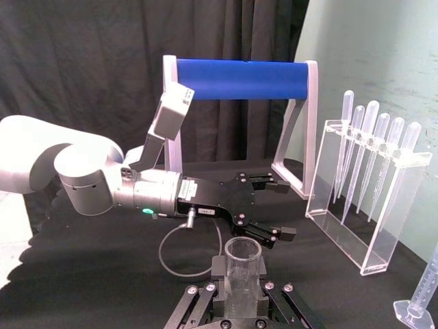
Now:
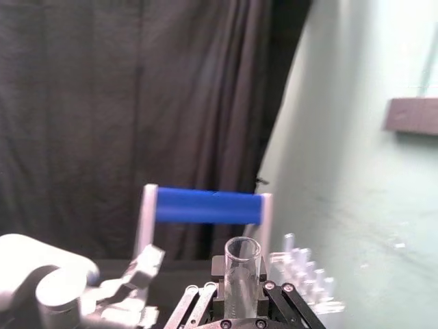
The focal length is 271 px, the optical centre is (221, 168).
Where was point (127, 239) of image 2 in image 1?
hidden
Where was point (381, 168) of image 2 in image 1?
[420, 56]
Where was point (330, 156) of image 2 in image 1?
[355, 58]
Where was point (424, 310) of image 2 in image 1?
out of view
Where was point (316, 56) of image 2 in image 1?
out of view
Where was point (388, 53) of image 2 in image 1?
out of view
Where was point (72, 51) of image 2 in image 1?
out of view
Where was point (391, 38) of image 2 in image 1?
out of view
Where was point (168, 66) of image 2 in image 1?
out of view
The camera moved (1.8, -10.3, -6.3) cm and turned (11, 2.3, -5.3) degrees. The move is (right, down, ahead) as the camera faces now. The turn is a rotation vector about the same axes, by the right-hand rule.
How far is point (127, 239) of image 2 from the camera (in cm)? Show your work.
Match in image 1: hidden, so can't triangulate
Depth by eye ~ 123.6 cm
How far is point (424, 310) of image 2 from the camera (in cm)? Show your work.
Match in image 1: out of view, so can't triangulate
Depth by eye ~ 64.6 cm
